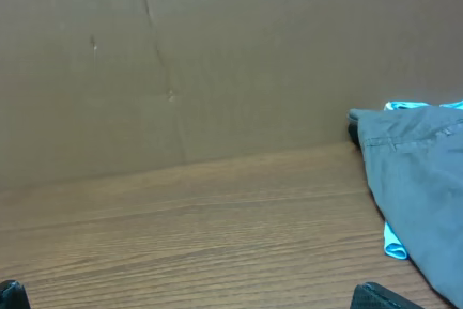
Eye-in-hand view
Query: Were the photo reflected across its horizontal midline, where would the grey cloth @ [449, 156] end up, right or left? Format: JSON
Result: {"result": "right"}
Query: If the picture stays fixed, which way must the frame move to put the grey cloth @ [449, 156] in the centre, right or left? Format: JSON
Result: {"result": "right"}
